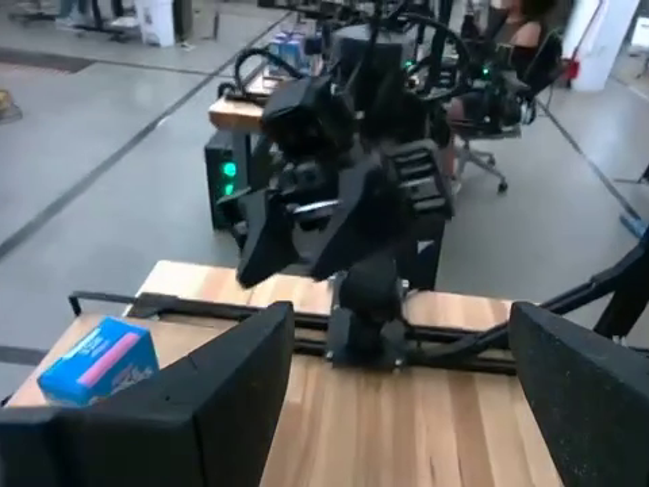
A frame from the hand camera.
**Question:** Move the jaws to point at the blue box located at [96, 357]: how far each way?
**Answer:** 0.213 metres to the left and 0.133 metres down, then it's aligned.

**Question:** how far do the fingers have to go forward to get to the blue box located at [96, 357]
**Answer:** Roughly 0.179 metres.

